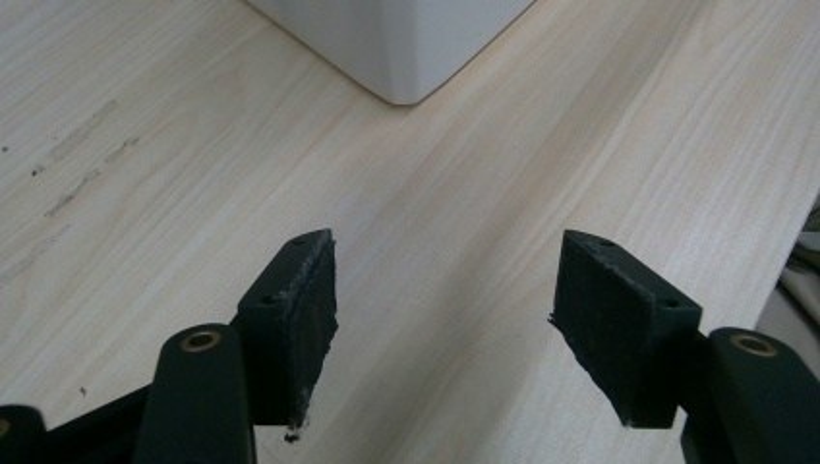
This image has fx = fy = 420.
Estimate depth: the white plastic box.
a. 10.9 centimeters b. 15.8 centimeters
b. 15.8 centimeters
